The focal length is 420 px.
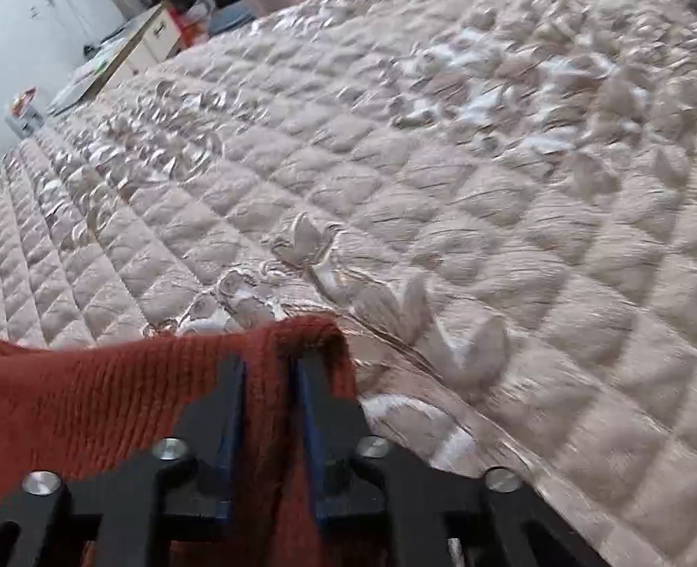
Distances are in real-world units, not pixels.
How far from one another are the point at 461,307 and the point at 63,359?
0.153 metres

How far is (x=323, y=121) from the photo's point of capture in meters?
0.217

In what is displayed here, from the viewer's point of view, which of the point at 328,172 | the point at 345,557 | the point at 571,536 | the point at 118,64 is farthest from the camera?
the point at 118,64

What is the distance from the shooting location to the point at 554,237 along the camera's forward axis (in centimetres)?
14.0

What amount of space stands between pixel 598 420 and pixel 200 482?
107mm

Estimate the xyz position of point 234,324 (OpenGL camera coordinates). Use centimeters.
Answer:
(-4.4, -1.6, -16.0)

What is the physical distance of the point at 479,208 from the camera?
0.157 metres

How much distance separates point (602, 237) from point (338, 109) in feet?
0.501

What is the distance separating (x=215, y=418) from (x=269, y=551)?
0.038 meters

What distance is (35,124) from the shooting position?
1.345 m

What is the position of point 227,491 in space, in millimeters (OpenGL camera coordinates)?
(-21, -39, -69)

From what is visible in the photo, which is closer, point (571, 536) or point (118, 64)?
point (571, 536)

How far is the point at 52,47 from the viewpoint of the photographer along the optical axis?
1.612 metres

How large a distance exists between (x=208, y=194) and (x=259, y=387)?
0.137m

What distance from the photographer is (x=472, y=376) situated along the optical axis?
12.4 centimetres

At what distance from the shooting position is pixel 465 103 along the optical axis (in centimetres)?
19.2

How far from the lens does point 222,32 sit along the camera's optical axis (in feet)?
5.465

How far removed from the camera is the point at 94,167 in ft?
0.945

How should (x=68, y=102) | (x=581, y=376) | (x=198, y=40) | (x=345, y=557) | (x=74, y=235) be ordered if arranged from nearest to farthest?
(x=345, y=557)
(x=581, y=376)
(x=74, y=235)
(x=68, y=102)
(x=198, y=40)

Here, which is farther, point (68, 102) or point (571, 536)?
point (68, 102)

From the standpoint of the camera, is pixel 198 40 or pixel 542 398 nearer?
pixel 542 398

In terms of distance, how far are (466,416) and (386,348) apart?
0.035 metres

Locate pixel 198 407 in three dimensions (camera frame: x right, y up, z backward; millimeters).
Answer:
(-34, -29, -90)
